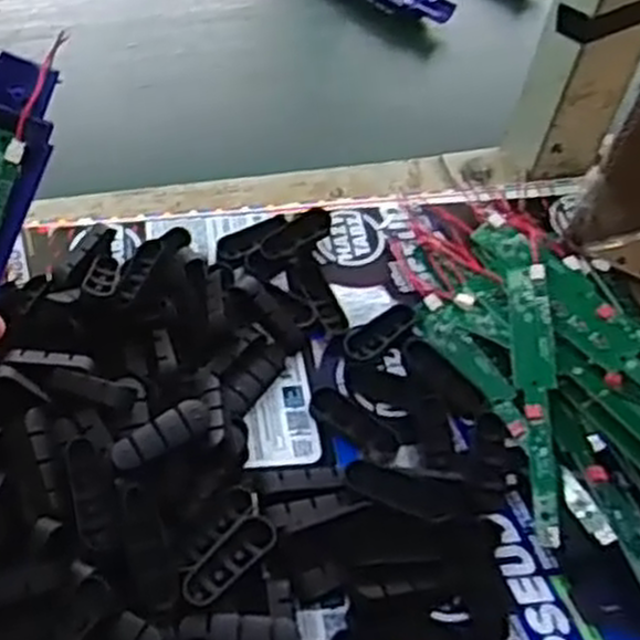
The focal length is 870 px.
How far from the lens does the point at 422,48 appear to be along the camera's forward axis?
700 mm

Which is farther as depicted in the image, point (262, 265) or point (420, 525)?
point (262, 265)

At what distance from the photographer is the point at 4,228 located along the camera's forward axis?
1.112ft

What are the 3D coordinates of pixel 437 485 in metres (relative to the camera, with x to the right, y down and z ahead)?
(0.049, 0.070, 0.421)

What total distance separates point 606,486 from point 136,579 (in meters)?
0.22

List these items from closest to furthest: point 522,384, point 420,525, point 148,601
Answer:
1. point 148,601
2. point 420,525
3. point 522,384

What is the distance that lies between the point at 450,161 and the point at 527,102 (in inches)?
2.42

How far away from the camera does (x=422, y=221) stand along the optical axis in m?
0.54

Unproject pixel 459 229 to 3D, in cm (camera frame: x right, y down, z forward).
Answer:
(8.0, -5.6, 53.3)

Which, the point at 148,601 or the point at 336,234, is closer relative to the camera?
the point at 148,601

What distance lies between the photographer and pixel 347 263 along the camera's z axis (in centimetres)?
52.1

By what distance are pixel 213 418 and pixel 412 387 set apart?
0.11m

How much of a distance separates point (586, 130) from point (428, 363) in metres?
0.18

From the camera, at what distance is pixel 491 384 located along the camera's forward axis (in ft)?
1.57

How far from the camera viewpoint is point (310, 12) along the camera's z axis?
0.69 m

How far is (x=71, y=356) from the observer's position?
0.42 metres

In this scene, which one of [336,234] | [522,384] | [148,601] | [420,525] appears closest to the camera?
[148,601]

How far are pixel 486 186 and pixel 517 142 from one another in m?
0.04

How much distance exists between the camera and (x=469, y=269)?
50.9cm

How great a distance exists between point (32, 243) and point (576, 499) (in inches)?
12.37

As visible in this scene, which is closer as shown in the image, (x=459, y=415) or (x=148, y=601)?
(x=148, y=601)

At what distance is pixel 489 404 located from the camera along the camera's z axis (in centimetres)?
47.7

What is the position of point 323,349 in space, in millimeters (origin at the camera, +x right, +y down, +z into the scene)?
(0, 14, 486)
